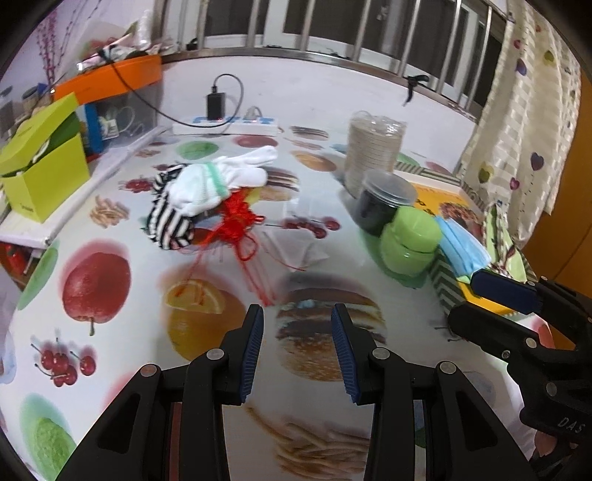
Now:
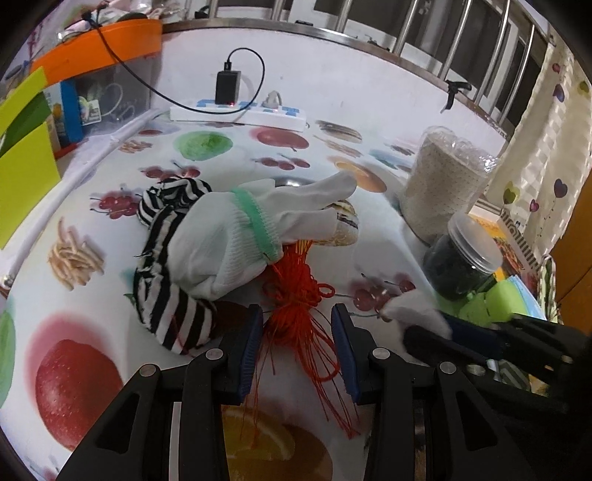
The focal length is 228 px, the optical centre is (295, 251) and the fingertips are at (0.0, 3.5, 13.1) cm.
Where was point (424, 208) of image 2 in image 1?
[355, 174]
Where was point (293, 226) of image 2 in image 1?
[234, 177]
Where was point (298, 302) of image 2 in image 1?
[237, 218]
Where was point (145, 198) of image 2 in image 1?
[157, 179]
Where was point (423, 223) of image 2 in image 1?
[356, 186]
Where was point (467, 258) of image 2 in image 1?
[381, 200]
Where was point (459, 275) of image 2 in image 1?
[376, 213]
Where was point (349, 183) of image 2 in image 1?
[269, 153]
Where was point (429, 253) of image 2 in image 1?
[357, 203]
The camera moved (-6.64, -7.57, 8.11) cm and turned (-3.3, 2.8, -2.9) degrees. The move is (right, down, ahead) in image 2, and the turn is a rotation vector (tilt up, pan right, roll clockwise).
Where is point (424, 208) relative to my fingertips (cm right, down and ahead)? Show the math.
In image 1: (355, 174)
Lens distortion: too large to triangulate
Depth ≈ 21.8 cm
Right of the camera ≈ 14.2 cm
Down from the camera ≈ -4.7 cm
From the fingertips = (right, down, depth) - fingertips = (14.2, -4.7, 21.8) - (0.0, 3.5, 13.1) = (14.2, -8.2, 8.7) cm
Between the fingers? no
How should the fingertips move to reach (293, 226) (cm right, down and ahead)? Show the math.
In image 1: (234, 177)
Lens distortion: too large to triangulate
Depth ≈ 12.5 cm
Right of the camera = (x - centre x) * depth / focal length = (293 - 295) * 12.5 / 228 = -0.1 cm
Down from the camera = (y - centre y) * depth / focal length = (226 - 251) * 12.5 / 228 = -1.4 cm
From the fingertips = (right, down, depth) - fingertips = (-0.1, -1.4, 12.5) - (0.0, 3.5, 13.1) = (-0.1, -4.9, -0.6) cm
Between the fingers? no
